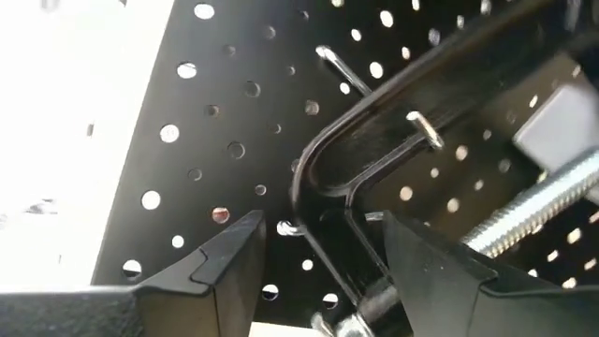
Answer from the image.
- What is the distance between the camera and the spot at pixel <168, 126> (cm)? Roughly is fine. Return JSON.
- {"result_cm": 11}
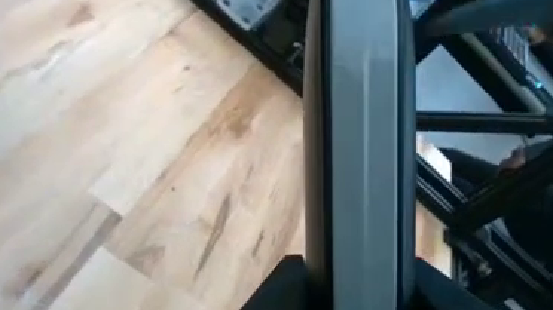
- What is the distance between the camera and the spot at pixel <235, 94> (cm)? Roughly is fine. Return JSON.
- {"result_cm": 56}
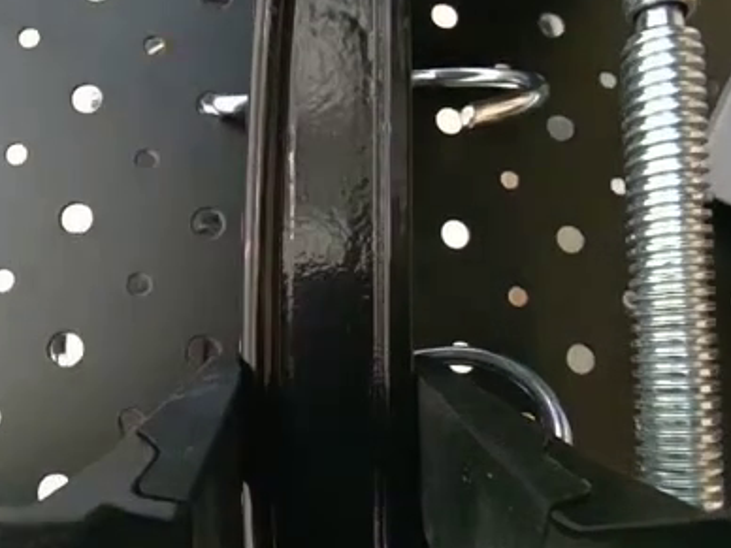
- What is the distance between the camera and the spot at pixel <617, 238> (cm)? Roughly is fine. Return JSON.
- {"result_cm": 17}
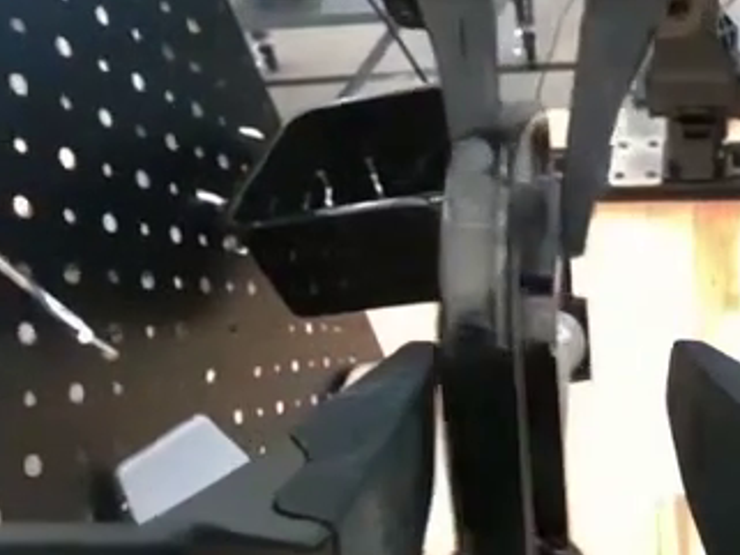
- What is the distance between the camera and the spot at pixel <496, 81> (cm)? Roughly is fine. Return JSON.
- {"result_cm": 16}
